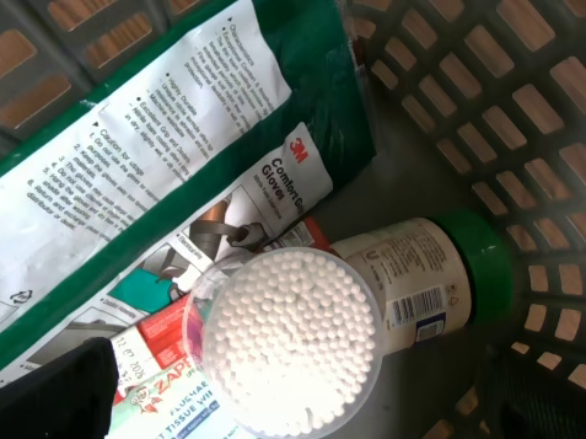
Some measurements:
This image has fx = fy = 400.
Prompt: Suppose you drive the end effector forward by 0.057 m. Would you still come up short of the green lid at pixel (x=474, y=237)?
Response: Yes

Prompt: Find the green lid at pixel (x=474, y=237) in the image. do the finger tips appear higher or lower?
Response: Lower

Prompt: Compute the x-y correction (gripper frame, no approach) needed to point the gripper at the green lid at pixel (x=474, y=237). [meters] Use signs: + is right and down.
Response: [0.098, 0.028]

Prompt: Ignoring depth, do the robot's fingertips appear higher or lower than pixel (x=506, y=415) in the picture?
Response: Higher

